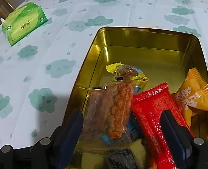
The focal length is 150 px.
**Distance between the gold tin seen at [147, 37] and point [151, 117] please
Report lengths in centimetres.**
14.4

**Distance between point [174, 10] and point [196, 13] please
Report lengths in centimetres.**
6.7

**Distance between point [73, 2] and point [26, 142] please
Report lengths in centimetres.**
43.0

